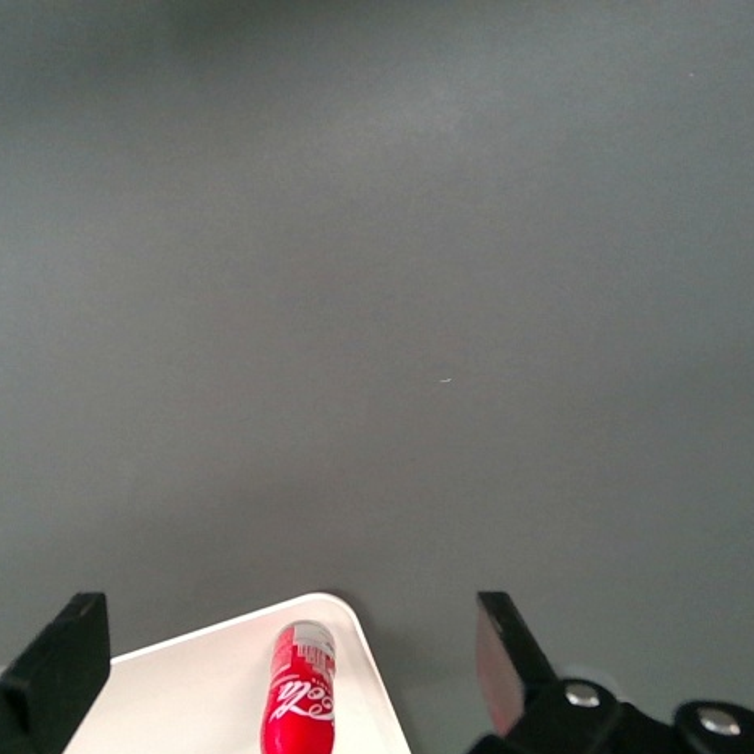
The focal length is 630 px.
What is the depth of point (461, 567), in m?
0.519
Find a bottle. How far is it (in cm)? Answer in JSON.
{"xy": [296, 735], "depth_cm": 40.9}
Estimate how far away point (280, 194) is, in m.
0.467
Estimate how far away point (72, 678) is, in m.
0.123
